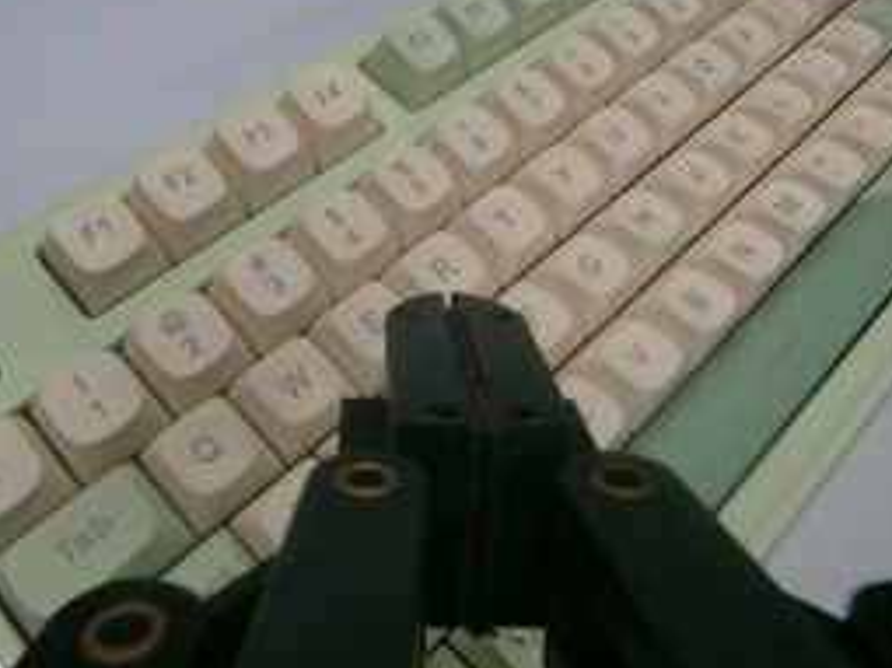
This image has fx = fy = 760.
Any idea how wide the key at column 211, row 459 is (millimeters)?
I'd put it at 17 mm.
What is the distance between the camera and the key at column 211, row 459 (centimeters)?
Approximately 12.6 cm.
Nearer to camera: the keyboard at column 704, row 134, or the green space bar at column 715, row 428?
The green space bar is nearer.
